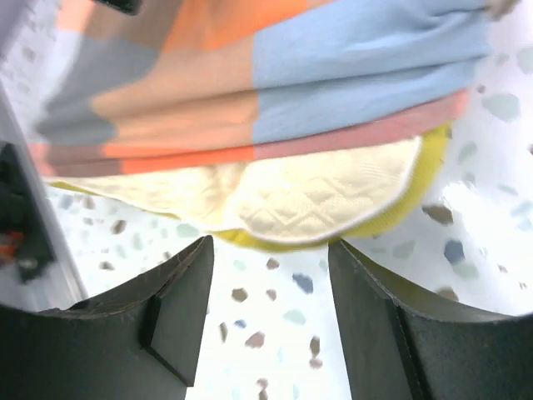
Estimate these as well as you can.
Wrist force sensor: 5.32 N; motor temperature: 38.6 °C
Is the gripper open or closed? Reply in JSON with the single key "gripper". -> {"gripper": "open"}
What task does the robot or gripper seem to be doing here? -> Handling or folding cloth items
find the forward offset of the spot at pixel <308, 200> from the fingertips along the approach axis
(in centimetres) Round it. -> Only counting the approach direction, the spot at pixel <308, 200> is forward of the fingertip plane by 1 cm.
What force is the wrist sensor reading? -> The wrist force sensor reads 5.32 N.
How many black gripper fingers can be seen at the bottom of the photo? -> Two fingers
